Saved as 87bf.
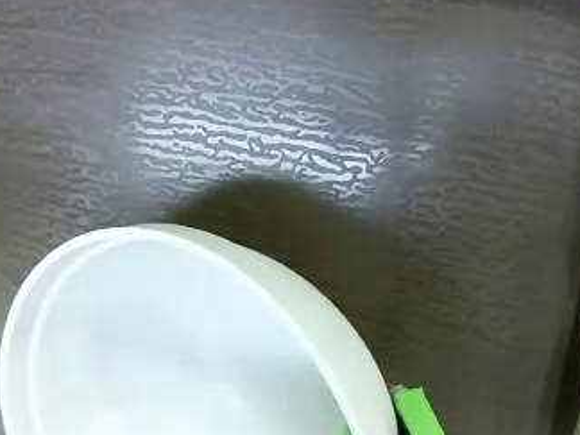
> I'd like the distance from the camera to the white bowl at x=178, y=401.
7.5 in
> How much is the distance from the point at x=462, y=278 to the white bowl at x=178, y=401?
3.6 in
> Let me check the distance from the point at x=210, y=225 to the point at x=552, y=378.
4.3 in
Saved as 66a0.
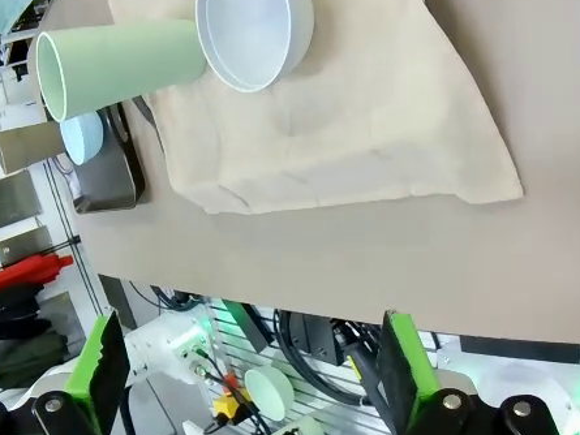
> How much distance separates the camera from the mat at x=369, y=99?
12.9 in
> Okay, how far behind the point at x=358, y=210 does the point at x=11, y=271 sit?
127.1 in
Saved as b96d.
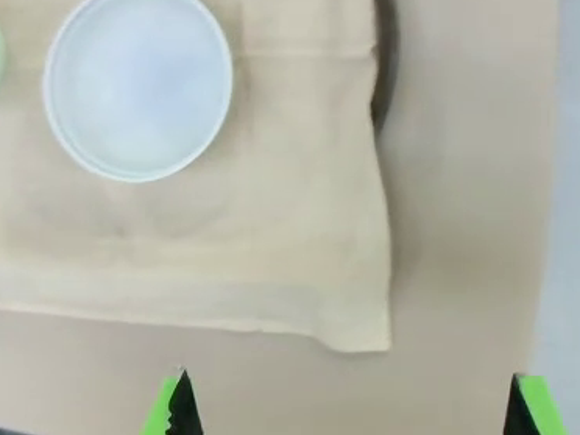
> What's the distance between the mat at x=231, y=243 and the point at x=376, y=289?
3.8 in
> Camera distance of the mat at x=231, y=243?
14.0 in
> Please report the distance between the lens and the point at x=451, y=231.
13.9 in
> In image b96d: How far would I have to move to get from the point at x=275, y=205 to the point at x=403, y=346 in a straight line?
5.1 in
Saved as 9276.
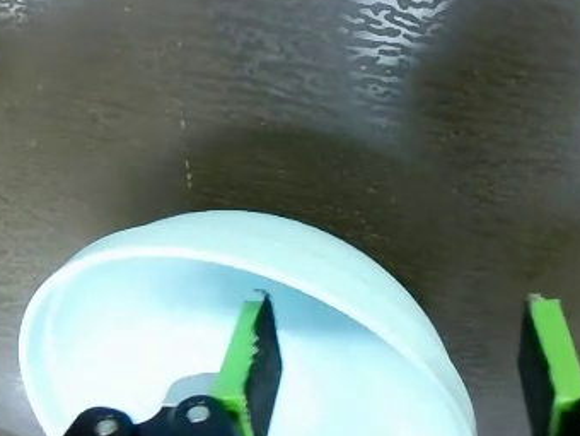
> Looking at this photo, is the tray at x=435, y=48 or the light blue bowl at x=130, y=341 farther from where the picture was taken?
the light blue bowl
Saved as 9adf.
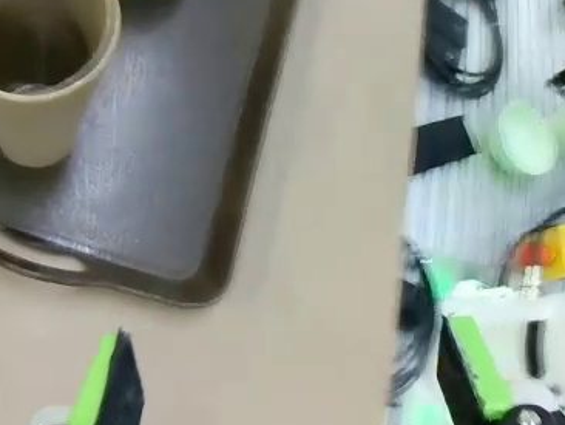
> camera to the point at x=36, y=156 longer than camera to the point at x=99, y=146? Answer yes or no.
no
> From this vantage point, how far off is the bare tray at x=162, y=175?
16.7 in
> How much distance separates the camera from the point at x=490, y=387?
4.5 in
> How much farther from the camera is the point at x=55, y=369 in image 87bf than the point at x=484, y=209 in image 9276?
1.3 in
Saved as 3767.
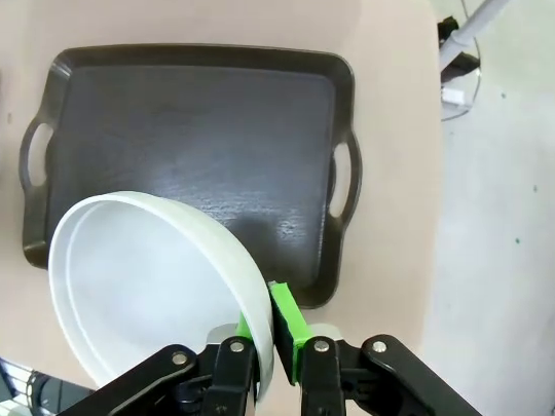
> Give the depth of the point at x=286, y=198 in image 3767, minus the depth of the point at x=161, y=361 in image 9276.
8.6 in
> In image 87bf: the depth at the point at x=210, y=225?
7.3 in
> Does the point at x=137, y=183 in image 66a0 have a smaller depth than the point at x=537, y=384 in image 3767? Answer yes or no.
yes
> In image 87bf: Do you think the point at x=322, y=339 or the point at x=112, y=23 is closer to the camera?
the point at x=322, y=339
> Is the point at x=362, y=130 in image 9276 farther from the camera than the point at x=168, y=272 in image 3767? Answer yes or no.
no
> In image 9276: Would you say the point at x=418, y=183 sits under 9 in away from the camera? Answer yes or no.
yes
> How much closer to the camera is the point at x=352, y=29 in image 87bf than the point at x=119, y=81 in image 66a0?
9.2 in
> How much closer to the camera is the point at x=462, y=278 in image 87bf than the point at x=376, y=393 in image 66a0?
17.6 in
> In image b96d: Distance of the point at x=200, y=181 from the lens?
14.0 in
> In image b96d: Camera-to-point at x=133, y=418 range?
16.3 in
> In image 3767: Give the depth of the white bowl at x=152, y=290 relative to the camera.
7.3 in
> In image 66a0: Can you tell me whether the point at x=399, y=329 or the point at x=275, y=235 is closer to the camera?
the point at x=399, y=329
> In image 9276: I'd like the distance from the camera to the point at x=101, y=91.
6.6 in
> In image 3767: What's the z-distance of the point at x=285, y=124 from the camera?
16.6 in
